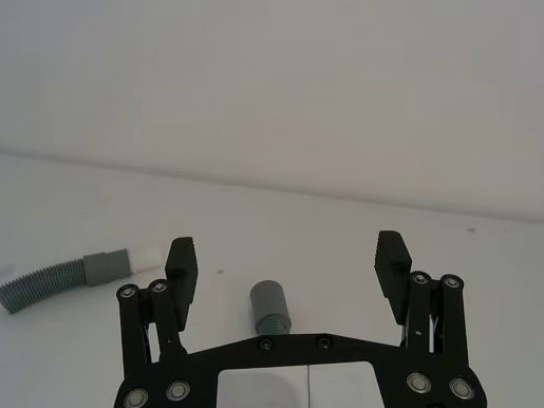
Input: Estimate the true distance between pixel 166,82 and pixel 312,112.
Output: roughly 16.6 cm
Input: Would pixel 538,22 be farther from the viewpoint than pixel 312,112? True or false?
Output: False.
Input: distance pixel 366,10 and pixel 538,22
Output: roughly 14.5 cm
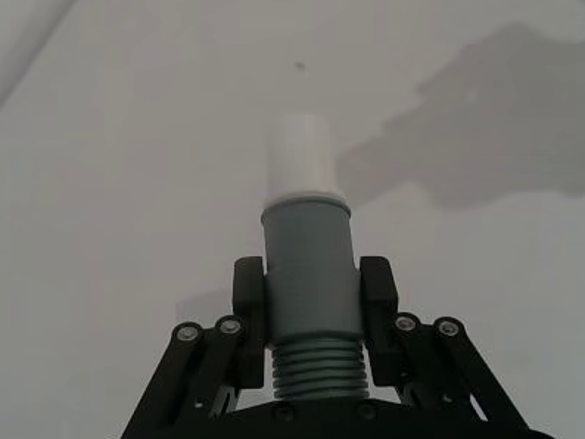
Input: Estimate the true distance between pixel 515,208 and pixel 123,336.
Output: roughly 19.1 cm
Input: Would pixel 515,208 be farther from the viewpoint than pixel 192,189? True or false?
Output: False.
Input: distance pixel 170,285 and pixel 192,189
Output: roughly 5.3 cm
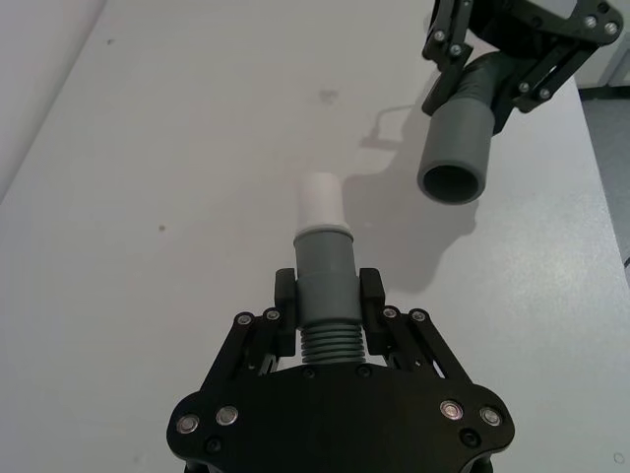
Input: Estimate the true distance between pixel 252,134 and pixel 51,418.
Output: roughly 26.2 cm
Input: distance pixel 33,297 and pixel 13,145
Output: roughly 17.0 cm
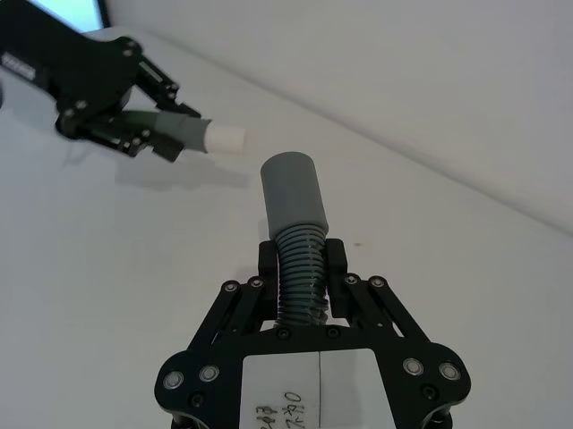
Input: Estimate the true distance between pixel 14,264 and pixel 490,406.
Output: roughly 35.1 cm
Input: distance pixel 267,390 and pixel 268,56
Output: roughly 41.3 cm
